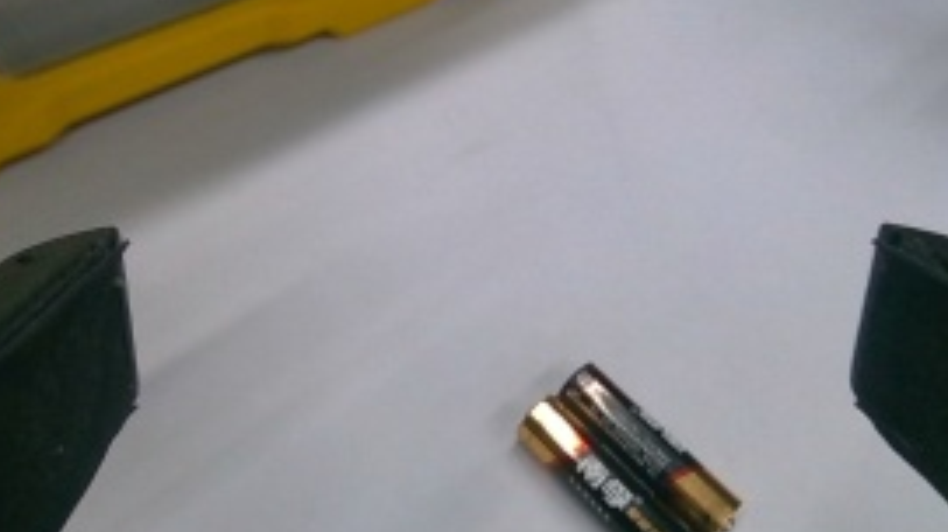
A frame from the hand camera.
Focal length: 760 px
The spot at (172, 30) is 2.4 cm above the table.
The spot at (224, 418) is 0.0 cm above the table.
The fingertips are 9.6 cm off the table.
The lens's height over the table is 18.5 cm.
